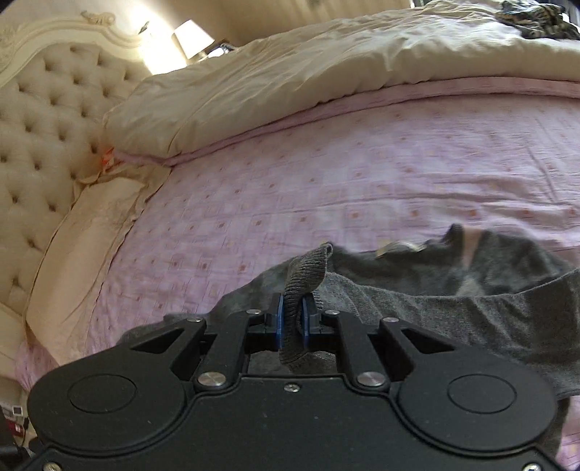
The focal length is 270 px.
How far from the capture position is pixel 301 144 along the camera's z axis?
1.756 ft

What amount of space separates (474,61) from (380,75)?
0.216m

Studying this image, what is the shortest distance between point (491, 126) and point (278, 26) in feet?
6.724

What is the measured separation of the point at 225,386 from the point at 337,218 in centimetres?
34.0

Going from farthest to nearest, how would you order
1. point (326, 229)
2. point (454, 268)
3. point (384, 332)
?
point (326, 229), point (454, 268), point (384, 332)

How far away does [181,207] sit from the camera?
0.591m

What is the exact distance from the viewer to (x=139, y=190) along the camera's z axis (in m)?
0.722

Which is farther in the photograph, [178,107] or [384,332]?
[178,107]

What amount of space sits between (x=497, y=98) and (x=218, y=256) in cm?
63.4

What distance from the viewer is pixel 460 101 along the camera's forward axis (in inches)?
16.53

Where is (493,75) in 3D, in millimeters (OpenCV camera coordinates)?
(421, -344, 375)

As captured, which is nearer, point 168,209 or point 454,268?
point 454,268

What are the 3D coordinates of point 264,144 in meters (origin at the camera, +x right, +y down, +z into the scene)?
(-0.067, -0.217, 0.598)

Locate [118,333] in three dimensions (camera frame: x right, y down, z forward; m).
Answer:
(-0.352, 0.191, 0.435)

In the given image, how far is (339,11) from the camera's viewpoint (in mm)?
1403

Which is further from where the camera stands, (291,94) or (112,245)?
(112,245)

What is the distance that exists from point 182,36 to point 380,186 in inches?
69.42

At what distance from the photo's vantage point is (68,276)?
1.750 feet

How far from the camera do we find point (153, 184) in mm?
733

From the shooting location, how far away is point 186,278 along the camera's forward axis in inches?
17.26

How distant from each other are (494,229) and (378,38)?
555 millimetres

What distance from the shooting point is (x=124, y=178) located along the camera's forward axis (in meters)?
0.717

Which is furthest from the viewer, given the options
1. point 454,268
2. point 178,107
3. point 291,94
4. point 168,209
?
point 178,107
